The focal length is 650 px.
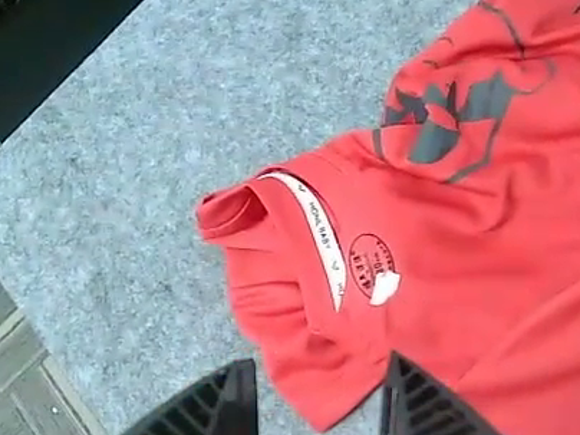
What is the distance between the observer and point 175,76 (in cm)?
40.3

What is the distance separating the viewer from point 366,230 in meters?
0.309

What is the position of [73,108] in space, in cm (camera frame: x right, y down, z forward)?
(-13.6, -6.8, 41.8)

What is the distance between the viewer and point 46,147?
415 mm

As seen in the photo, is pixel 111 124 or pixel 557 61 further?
pixel 111 124

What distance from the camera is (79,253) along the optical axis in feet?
1.260

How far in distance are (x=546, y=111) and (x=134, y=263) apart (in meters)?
0.231

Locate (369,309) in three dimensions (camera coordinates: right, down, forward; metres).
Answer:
(0.038, 0.043, 0.304)

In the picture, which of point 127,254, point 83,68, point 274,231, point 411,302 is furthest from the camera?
point 83,68

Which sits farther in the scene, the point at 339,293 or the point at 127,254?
the point at 127,254

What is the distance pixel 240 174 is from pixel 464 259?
13.6 cm

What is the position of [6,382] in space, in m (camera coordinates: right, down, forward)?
(-0.511, 0.298, 1.155)

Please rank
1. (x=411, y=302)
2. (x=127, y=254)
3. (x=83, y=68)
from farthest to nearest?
(x=83, y=68) → (x=127, y=254) → (x=411, y=302)

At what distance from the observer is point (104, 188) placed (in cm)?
39.3

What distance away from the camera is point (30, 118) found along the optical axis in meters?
0.425

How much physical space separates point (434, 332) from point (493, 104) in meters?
0.112

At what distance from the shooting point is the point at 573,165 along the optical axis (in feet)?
1.004

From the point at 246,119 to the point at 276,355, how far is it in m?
0.141

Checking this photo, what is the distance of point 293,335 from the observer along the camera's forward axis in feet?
1.050

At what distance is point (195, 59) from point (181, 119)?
3.9 centimetres

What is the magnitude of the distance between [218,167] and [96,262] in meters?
0.091

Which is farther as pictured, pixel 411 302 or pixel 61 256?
pixel 61 256

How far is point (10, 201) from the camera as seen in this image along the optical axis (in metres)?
0.410
